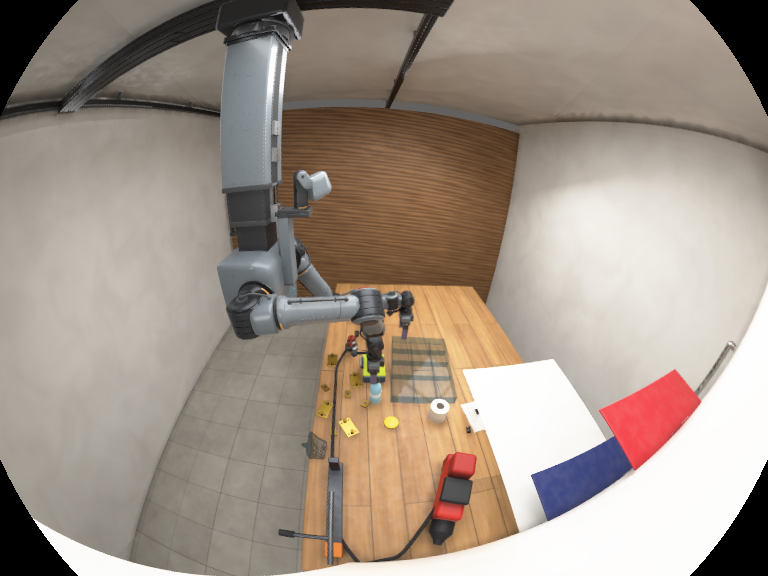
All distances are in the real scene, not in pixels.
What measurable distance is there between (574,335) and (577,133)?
5.591 feet

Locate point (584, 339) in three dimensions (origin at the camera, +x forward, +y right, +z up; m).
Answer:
(1.528, 1.576, -0.405)

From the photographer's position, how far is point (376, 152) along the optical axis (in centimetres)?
233.4

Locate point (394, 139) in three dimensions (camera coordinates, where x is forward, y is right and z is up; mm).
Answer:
(2276, 107, 1512)

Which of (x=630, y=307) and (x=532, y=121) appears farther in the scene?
(x=532, y=121)

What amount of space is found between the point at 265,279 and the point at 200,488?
1.779 m

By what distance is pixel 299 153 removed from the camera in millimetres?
2269

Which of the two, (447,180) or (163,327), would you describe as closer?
(163,327)

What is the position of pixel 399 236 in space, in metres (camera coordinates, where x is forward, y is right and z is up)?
(2.801, 0.174, 0.578)

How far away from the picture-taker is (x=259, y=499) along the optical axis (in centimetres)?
113.0

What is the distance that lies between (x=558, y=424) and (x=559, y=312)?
1353mm

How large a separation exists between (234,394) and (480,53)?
304.8 cm

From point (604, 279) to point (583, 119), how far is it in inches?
52.02

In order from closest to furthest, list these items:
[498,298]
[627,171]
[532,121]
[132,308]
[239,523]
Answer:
[239,523] → [627,171] → [132,308] → [532,121] → [498,298]

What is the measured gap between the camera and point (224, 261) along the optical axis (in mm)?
655

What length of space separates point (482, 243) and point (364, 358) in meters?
2.209

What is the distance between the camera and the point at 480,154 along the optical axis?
2376 mm

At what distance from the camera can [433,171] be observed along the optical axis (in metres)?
2.462

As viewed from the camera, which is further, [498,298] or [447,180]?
[498,298]

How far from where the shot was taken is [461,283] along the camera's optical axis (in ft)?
10.344

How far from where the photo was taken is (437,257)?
295.6 cm

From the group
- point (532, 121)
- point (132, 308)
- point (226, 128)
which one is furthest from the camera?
point (532, 121)

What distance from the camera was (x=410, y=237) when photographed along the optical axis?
110.81 inches
